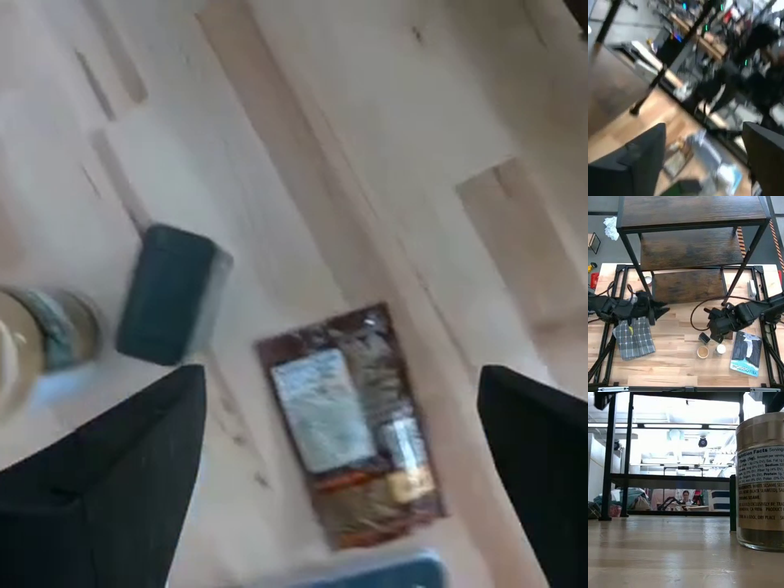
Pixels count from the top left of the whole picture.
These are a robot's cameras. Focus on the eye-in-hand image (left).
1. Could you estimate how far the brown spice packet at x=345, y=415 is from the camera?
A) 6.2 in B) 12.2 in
B)
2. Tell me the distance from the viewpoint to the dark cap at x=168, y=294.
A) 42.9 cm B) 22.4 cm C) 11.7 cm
B)
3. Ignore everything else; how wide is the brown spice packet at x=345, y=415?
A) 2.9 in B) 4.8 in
A)
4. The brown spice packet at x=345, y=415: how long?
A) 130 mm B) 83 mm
A)
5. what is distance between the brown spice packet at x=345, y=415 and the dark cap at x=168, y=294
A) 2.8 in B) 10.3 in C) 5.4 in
C)
